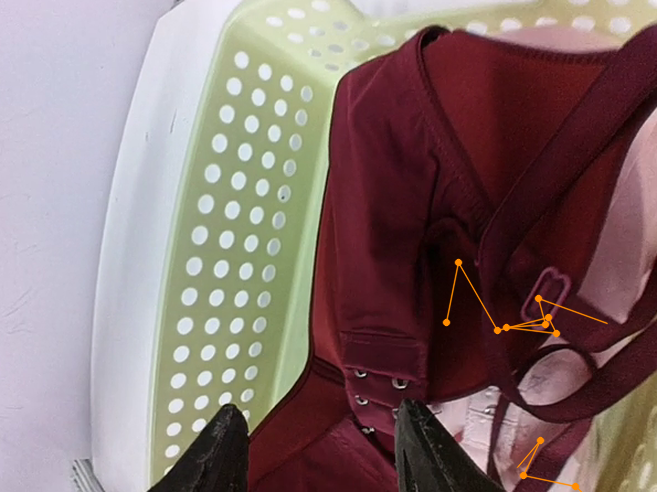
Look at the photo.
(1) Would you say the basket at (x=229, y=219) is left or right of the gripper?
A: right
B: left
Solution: B
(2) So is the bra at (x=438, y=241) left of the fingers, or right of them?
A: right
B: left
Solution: A
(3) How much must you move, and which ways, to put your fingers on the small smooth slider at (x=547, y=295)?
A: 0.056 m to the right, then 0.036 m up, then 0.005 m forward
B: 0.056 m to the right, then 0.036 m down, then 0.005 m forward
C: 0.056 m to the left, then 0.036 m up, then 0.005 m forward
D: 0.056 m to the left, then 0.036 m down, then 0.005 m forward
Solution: A
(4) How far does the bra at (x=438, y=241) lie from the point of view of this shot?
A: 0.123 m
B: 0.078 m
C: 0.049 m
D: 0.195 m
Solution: A
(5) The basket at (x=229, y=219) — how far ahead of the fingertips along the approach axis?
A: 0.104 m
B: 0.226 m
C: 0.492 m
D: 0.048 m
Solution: A
